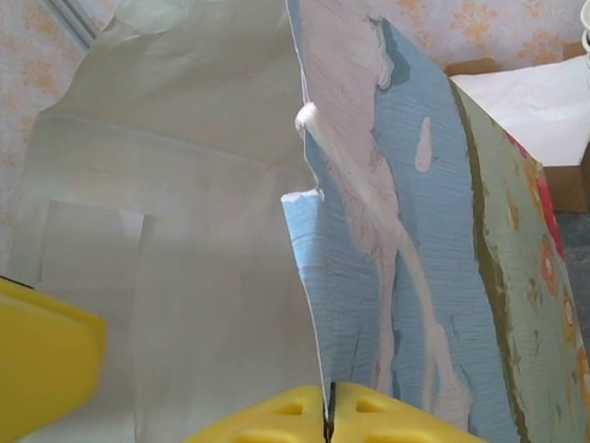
Input: What's the camera's distance to the point at (430, 180) (cm)?
Output: Approx. 13.8 centimeters.
Input: which one closer to camera, the point at (530, 106) or the point at (571, 130)?
Output: The point at (571, 130).
Input: Is it more than 40 centimeters from the camera to the point at (539, 82)? Reply YES or NO.
Output: YES.
Input: I'd like the distance from the camera to the point at (9, 144). [cm]
Output: Approx. 78.2 centimeters.
Input: Guess how far the point at (402, 83) is from the lens. [cm]
Output: Approx. 13.6 centimeters.
